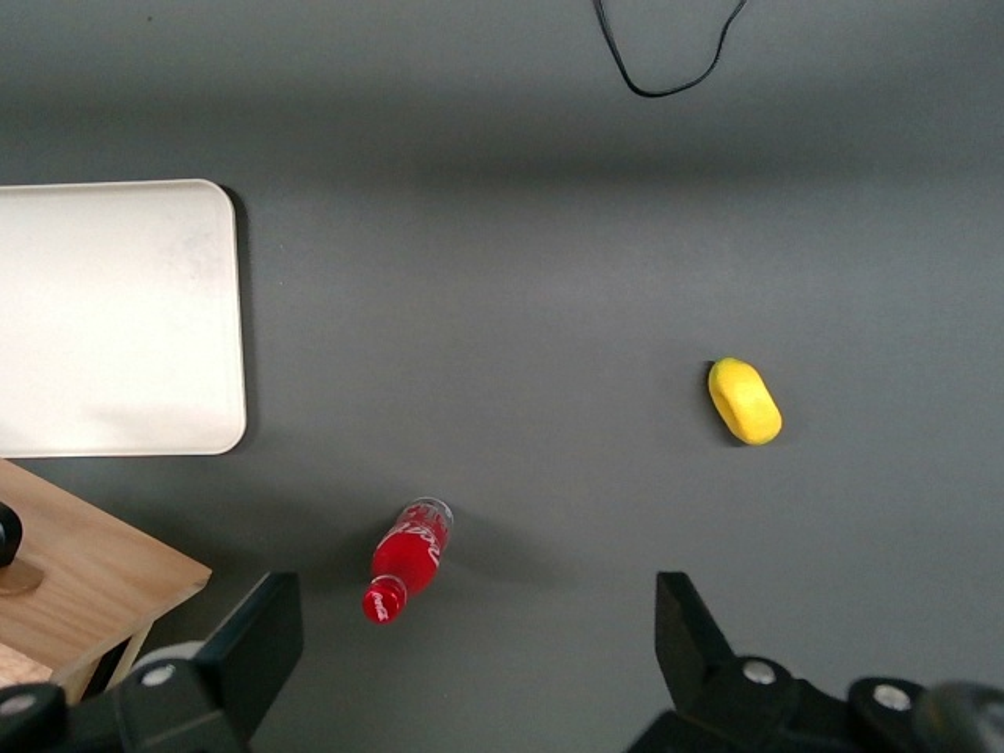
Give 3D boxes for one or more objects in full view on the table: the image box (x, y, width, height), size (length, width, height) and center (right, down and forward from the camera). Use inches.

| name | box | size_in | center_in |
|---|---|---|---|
| red soda bottle | [362, 497, 91, 127] | [1.9, 1.6, 7.5] | [-2.8, 5.6, 20.2] |
| yellow lemon | [708, 358, 75, 88] | [3.2, 1.7, 2.1] | [8.7, 0.9, 22.1] |

